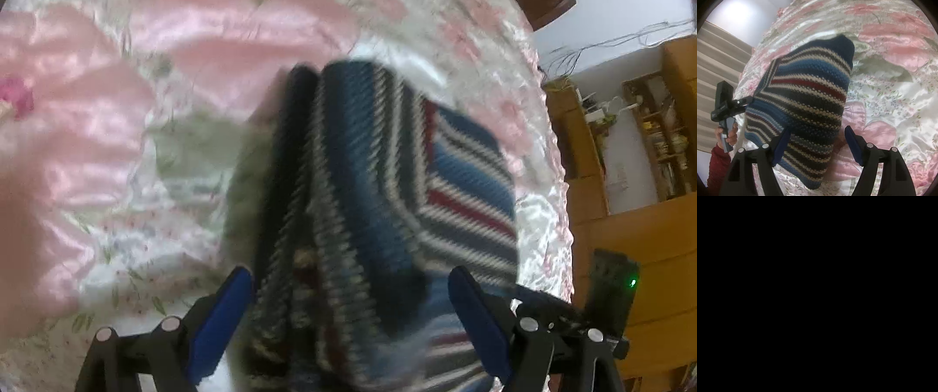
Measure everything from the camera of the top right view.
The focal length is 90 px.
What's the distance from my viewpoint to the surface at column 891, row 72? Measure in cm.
Looks like 14.3 cm.

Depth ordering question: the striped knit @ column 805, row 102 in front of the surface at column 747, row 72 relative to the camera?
yep

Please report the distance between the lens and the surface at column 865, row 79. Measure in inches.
The camera is 6.9 in from the surface at column 865, row 79.

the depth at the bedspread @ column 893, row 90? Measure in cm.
I'd say 13.8 cm.

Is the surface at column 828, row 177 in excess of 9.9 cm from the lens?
yep

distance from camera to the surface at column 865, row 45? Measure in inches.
6.8 in.

